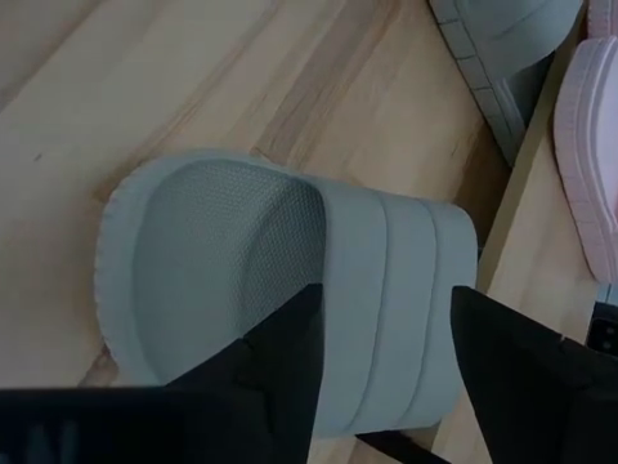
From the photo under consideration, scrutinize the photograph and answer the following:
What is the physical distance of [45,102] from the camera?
0.424 feet

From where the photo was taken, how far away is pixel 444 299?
15.9cm

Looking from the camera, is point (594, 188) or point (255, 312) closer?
point (255, 312)

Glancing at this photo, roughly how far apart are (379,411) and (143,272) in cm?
9.6

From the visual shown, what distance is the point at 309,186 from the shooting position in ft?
0.486

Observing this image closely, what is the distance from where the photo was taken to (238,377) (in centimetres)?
6.1

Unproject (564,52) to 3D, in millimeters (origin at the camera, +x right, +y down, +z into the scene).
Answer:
(177, -125, 271)

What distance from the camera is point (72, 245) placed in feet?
0.445

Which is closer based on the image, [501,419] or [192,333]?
[501,419]

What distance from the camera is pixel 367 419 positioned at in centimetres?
15.1

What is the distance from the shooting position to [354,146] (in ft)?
0.689

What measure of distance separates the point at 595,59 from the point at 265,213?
0.755 feet

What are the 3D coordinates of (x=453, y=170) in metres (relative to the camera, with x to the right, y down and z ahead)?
(0.097, -0.041, 0.271)

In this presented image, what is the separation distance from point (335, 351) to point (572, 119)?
21.4cm

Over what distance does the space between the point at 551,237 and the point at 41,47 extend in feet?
0.970

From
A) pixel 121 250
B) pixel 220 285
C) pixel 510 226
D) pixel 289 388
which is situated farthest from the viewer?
pixel 510 226

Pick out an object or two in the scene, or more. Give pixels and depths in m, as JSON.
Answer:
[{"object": "strap", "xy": [381, 303], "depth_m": 0.145}]

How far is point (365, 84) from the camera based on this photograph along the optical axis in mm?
212
